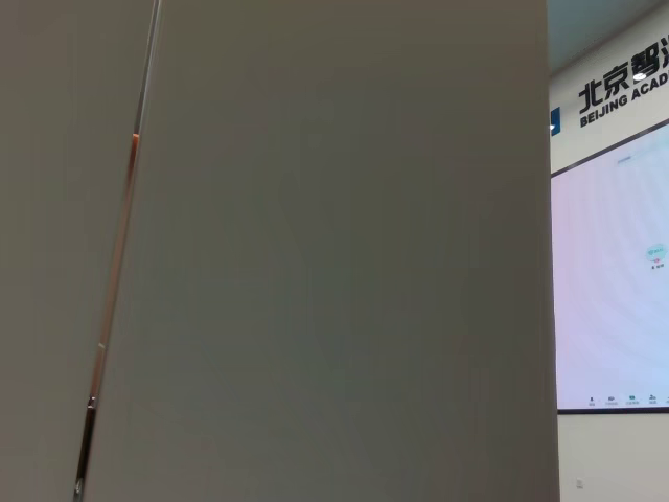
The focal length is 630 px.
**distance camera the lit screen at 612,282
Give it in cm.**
Depth: 509.6 centimetres.

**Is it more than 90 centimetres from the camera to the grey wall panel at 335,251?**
No

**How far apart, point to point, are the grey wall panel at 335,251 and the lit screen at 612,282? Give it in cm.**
About 507.0 centimetres.

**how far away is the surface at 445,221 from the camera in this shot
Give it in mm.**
It's about 580 millimetres away.

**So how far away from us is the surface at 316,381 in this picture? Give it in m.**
It's roughly 0.489 metres from the lens.

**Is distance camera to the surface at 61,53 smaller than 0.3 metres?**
No

